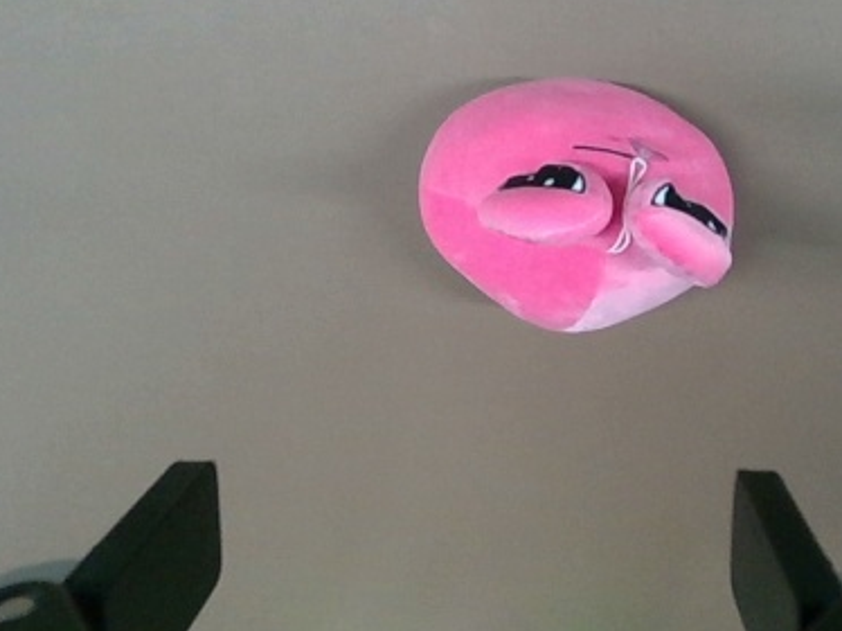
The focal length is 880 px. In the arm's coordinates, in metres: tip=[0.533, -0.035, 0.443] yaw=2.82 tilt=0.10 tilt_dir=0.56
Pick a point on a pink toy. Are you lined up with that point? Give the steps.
Pink toy: pixel (577, 197)
Where the gripper would land: (542, 241)
Offset right in the image ≈ 0.016 m
Offset up in the image ≈ 0.020 m
Image right, in the arm's axes = (cos(yaw), sin(yaw)) = (cos(2.82), sin(2.82)) = (-0.949, 0.316)
Image up, in the arm's axes = (-sin(yaw), cos(yaw)) = (-0.316, -0.949)
Move = offset right × image right + offset up × image up = 0.016 × (-0.949, 0.316) + 0.020 × (-0.316, -0.949) = (-0.022, -0.014) m
New position = tip + move = (0.533, -0.035) + (-0.022, -0.014) = (0.511, -0.049) m
Length of the move = √((-0.022)² + (-0.014)²) = 0.026 m
Lined up (within 0.02 m)? 0.026 ≥ 0.02, so no
